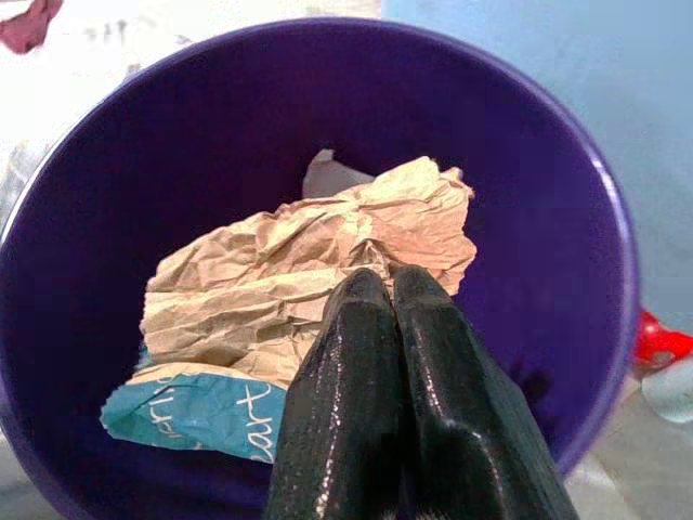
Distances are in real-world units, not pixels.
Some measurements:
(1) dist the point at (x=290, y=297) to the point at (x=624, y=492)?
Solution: approx 28.1 inches
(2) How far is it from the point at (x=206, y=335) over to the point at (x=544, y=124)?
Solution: Just about 7.6 inches.
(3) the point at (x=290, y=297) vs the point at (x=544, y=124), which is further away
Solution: The point at (x=544, y=124) is more distant.
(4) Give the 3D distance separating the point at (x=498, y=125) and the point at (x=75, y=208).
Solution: Best guess: 9.3 inches.
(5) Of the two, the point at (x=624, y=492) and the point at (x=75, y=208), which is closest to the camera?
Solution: The point at (x=75, y=208) is closest.
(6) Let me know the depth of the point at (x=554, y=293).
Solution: Its depth is about 9.1 inches.
